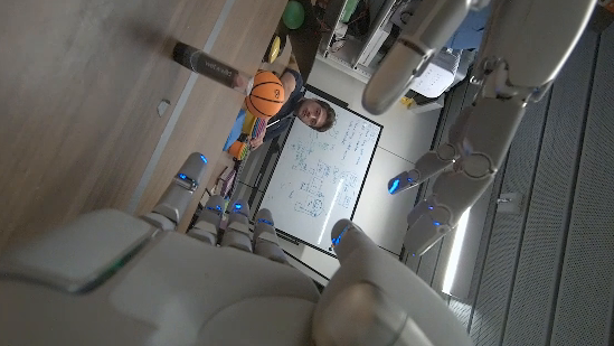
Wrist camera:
[request] Measure how far point column 414, row 37 and the dark cylinder near column 202, row 59 are from each other.
[reply] 7.4 inches.
[request] From the viewpoint of this shot, is the dark cylinder near column 202, row 59 under 20 inches away?
[reply] Yes.
[request] If I'm looking through this camera, how far away is point column 482, row 171?
[reply] 5.5 inches.
[request] From this vantage point, how far off is point column 463, row 65?
[reply] 81.4 inches.
[request] From the camera, how far is point column 39, row 69?
[reply] 4.7 inches.
[request] Which of point column 568, row 272 and point column 30, row 159 is at the greater distance from the camera?
[reply] Point column 568, row 272.
[request] Between point column 414, row 37 and point column 255, row 184, what's closest to the camera?
[reply] Point column 414, row 37.
